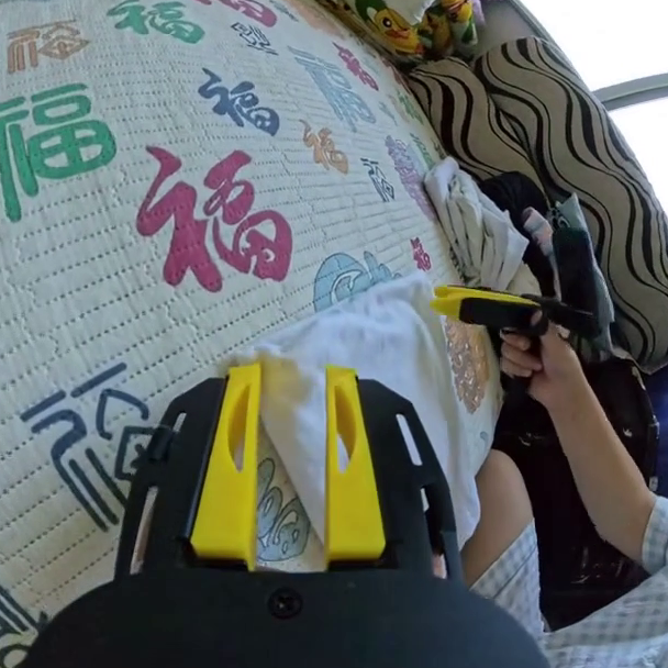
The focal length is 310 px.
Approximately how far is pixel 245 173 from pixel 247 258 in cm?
7.6

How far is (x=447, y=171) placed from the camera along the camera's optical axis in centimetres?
57.4

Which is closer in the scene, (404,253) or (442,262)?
(404,253)

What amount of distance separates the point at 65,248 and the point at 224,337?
106 mm

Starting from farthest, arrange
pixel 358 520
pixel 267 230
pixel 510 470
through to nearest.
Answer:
pixel 510 470
pixel 267 230
pixel 358 520

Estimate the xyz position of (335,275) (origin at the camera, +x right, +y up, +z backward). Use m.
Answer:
(0.002, 0.051, -0.266)

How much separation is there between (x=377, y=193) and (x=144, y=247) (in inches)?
11.36

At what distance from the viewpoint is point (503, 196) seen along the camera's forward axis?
55.7cm

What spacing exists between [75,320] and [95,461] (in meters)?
0.072

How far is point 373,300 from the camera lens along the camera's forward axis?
0.934 feet

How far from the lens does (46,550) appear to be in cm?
8.0

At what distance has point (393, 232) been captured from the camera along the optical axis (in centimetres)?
36.5

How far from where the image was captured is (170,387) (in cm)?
14.9

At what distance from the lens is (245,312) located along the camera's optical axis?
193 millimetres

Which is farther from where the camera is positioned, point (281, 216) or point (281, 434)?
point (281, 216)

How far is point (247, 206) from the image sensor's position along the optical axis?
21.2 centimetres

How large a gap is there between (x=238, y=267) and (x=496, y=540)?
494 millimetres

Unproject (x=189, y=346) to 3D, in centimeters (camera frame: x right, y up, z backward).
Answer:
(-8.1, -0.6, -16.2)

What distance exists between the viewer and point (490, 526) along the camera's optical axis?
0.378 metres

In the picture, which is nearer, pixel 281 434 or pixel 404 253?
pixel 281 434

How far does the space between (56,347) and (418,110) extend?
93.4cm

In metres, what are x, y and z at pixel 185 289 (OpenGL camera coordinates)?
(-0.086, 0.027, -0.166)

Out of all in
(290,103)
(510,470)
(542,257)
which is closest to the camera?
(290,103)
